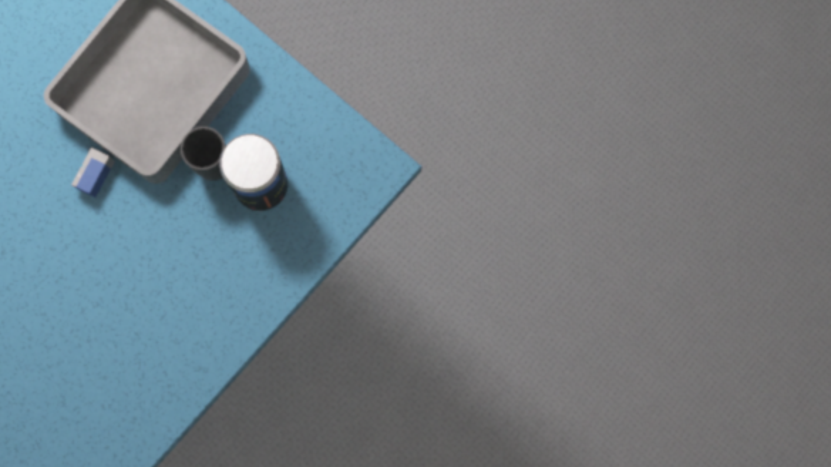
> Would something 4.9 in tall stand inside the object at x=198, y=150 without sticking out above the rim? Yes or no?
No.
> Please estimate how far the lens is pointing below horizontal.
78°.
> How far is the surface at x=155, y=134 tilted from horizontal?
0°.
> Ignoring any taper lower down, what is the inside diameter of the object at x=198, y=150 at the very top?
2.0 in.
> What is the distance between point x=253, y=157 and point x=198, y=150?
5.3 in.
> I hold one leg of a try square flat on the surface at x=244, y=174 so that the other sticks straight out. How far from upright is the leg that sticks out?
0°.
